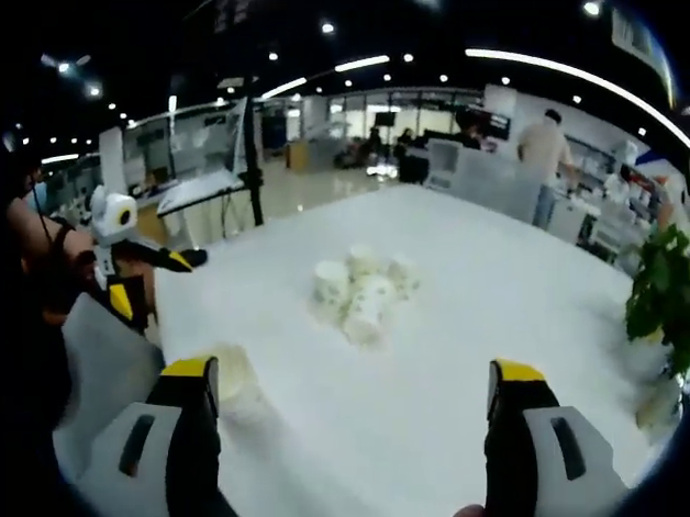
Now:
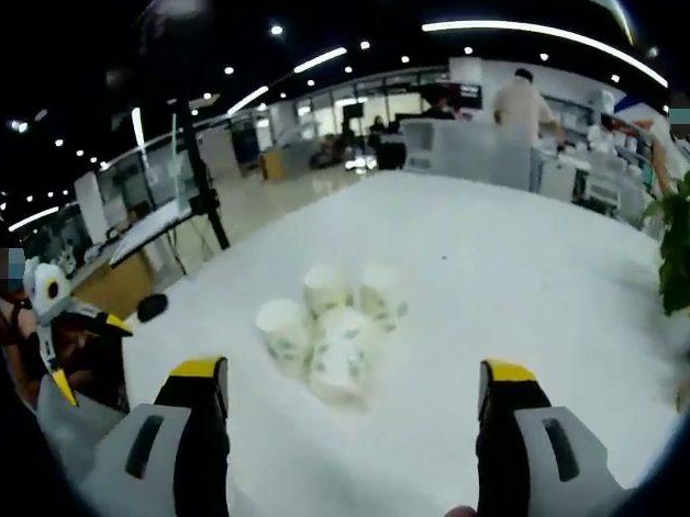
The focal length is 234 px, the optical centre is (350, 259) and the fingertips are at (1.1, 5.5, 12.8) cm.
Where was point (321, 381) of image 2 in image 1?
[357, 319]
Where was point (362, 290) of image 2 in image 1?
[390, 265]
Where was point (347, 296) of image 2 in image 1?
[378, 270]
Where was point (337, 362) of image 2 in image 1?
[371, 308]
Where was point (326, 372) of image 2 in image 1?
[362, 313]
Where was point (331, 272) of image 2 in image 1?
[368, 250]
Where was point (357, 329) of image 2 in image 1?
[386, 289]
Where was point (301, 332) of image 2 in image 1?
[343, 287]
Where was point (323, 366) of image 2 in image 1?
[360, 308]
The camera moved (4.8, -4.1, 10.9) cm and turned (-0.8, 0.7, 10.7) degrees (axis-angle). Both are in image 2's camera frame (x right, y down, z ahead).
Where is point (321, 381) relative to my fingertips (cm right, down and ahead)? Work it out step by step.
Match in image 1: (357, 319)
Lens distortion: too large to triangulate
Depth ~ 19.9 cm
Right of the camera ~ -2.8 cm
Down from the camera ~ 11.6 cm
From the fingertips = (right, down, depth) - fingertips = (-2.8, 11.6, 19.9) - (1.1, 5.5, 12.8) = (-3.9, 6.1, 7.1) cm
Would closing now pinch that exact spot? no
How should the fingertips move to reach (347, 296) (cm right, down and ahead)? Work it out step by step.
Match in image 1: (378, 270)
Lens distortion: small
Without the rotation = (378, 270) rotated by (0.8, -0.7, -10.7) degrees = (376, 262)
Disparity in y = 262 - 296 = -34 px
Pixels from centre = 262 - 259 = 3 px
Depth = (focal length * move down - pixels from centre * move ahead) / disparity = (234 * (-4.1) - 3 * 10.9) / (-34) = (-959.4 - 32.7) / (-34) = -992.1 / (-34) = 29.2 cm
Right of the camera = (x - centre x) * depth / focal length = (347 - 350) * 29.2 / 234 = -0.4 cm
Down from the camera = (y - centre y) * depth / focal length = (296 - 259) * 29.2 / 234 = 4.6 cm
From the fingertips = (right, down, depth) - fingertips = (-0.4, 4.6, 29.2) - (1.1, 5.5, 12.8) = (-1.5, -0.9, 16.4) cm
Would closing now pinch that exact spot? no
